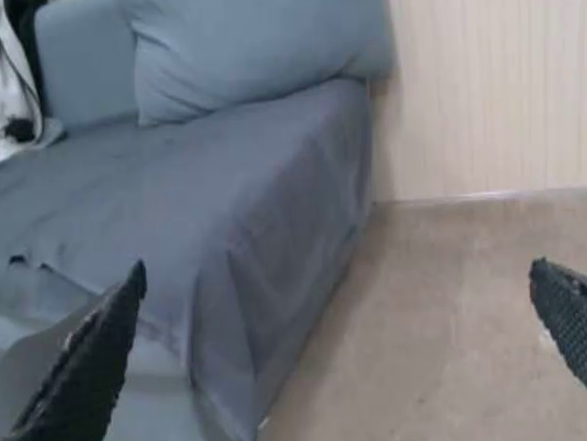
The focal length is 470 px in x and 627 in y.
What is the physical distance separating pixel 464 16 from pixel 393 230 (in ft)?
1.28

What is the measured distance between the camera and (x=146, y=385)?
64.0cm

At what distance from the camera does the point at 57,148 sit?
129.2 cm

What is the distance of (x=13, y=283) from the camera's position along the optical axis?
68.4 centimetres

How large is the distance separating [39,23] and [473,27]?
3.880ft

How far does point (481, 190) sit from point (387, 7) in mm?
405

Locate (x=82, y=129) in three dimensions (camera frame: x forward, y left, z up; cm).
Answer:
(143.4, 63.3, 20.3)

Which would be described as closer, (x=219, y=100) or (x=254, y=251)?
(x=254, y=251)

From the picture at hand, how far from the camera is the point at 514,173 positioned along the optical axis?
112.6cm

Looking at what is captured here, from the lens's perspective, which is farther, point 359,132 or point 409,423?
point 359,132

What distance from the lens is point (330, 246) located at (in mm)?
893

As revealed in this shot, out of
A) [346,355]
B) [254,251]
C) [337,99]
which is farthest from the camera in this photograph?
[337,99]

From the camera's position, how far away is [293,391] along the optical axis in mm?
815

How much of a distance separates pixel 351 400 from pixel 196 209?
0.34 metres

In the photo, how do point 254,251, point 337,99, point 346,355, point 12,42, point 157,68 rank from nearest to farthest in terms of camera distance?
point 254,251 < point 346,355 < point 337,99 < point 157,68 < point 12,42

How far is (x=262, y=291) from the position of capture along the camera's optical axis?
0.68m

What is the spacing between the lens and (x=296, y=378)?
2.751 ft

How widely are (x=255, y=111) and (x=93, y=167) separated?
367 mm

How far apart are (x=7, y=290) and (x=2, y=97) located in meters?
0.90

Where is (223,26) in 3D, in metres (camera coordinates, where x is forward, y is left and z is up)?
(1.083, 0.157, 0.324)

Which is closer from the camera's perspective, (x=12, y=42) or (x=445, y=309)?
(x=445, y=309)

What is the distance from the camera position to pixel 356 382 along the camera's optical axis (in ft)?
2.60

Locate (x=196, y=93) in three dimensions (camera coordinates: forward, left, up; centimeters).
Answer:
(113.1, 22.8, 22.2)
